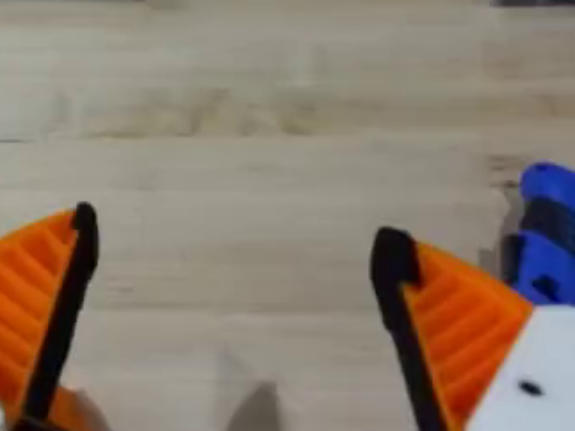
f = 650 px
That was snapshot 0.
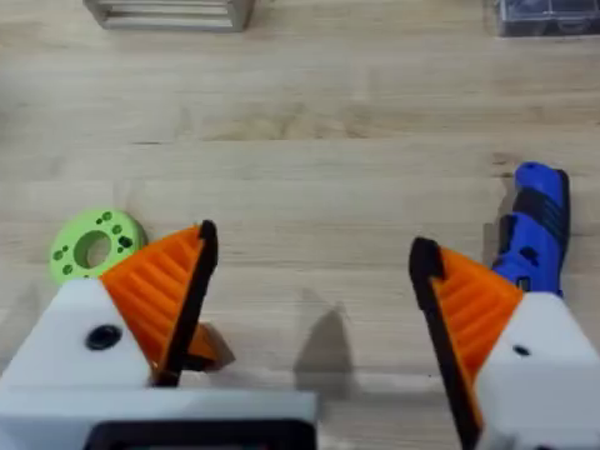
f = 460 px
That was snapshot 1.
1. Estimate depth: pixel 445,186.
Around 42.9cm.
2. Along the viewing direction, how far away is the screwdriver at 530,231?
It's 36.6cm away.
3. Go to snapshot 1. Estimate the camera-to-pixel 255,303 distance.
Approximately 41.7cm.
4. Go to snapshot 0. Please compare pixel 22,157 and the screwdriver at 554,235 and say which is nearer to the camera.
The screwdriver at 554,235 is in front.
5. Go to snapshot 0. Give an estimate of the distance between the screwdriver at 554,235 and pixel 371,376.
roughly 13.2cm
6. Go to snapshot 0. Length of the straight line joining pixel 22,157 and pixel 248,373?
roughly 23.9cm
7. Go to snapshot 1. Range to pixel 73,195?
Its depth is about 48.6cm.
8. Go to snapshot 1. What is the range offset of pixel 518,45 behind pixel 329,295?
I'd say 6.2cm.
